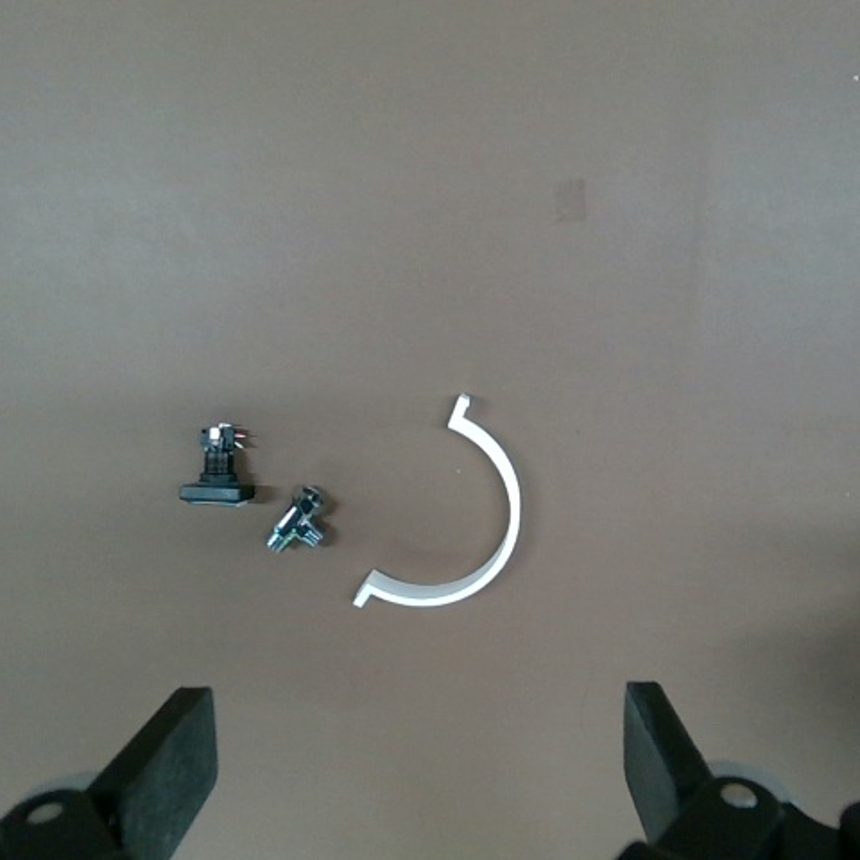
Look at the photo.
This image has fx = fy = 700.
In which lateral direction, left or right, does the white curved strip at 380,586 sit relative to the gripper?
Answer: left
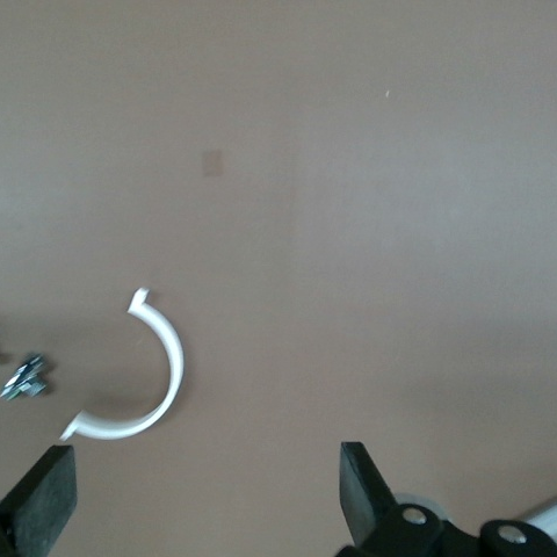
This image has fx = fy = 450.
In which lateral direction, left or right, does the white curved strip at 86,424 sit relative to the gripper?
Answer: left
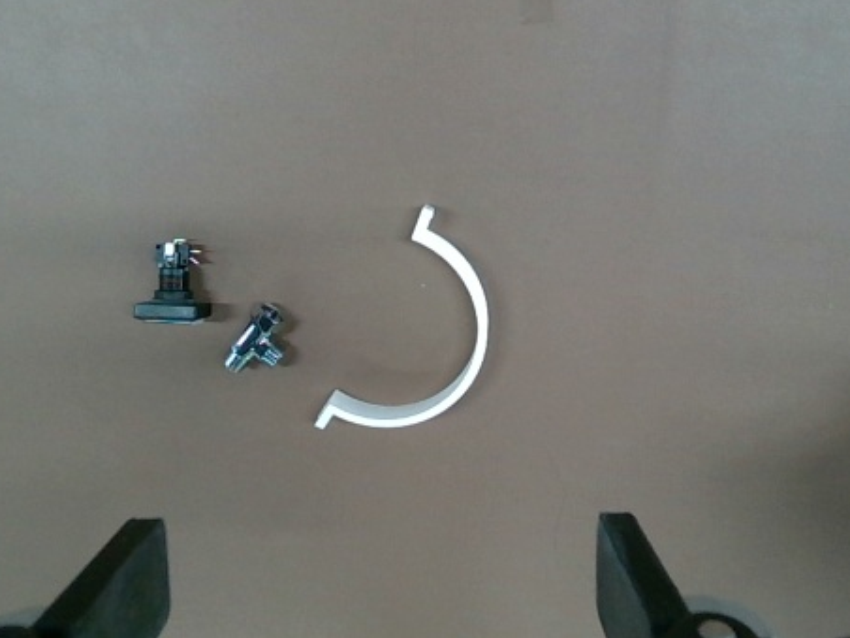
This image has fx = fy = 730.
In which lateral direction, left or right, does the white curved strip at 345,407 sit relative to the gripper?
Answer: left
